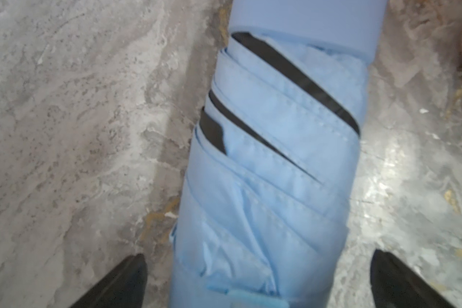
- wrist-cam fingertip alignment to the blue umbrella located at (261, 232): right: 1mm, up: 28mm
